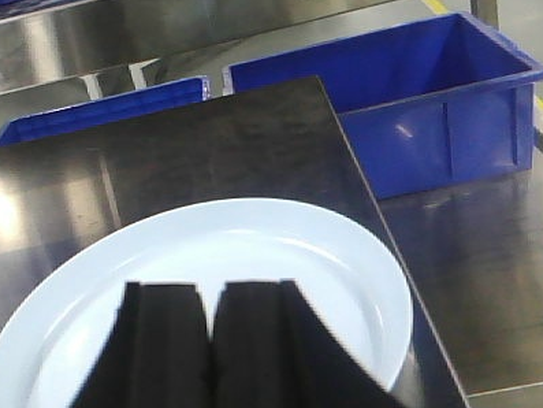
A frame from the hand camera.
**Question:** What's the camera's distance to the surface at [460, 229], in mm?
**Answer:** ~1024 millimeters

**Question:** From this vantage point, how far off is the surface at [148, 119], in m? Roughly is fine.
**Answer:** ~0.55 meters

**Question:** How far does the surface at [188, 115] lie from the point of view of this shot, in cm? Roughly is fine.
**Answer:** ~54 centimeters

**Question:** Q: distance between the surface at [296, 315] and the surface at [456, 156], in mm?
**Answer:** ~1025 millimeters

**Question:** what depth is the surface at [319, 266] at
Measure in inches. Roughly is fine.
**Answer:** ~13 inches

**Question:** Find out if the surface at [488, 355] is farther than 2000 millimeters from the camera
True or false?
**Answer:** False

